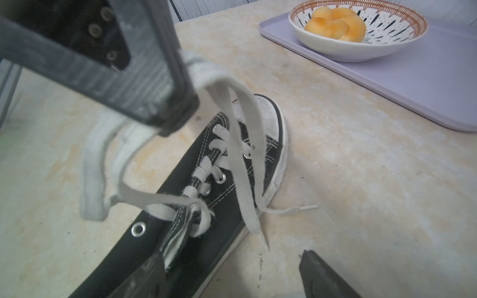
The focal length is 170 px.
Please report the left/right offset of the lilac tray at (424, 77) from the gripper. (in cm) The side-to-side move that centers the gripper on the lilac tray at (424, 77) is 25.6cm right.
Tell me whether the hand should shift up or down, as the wrist camera sees it, to point at the lilac tray at (424, 77). Aiming the end effector at the lilac tray at (424, 77) requires, in the camera image, a move up.
Give the depth of the lilac tray at (424, 77) relative to the camera. (in cm) The range from the camera to the lilac tray at (424, 77) is 22.8cm.
